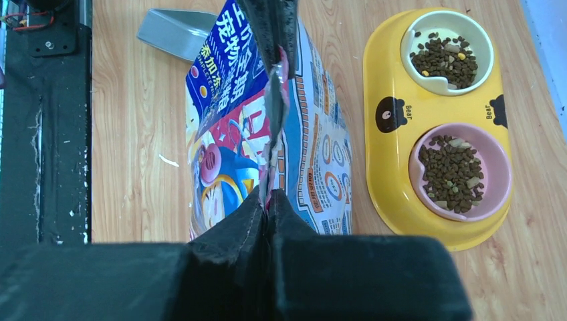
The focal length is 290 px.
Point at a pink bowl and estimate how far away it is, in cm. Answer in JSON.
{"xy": [491, 154], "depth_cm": 38.1}
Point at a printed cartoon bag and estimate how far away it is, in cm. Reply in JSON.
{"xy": [298, 158], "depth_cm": 17.8}
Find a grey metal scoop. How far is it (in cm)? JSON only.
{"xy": [174, 30], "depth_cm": 43.1}
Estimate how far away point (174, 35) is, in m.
0.430
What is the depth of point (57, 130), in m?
0.418
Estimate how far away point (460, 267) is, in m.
0.393
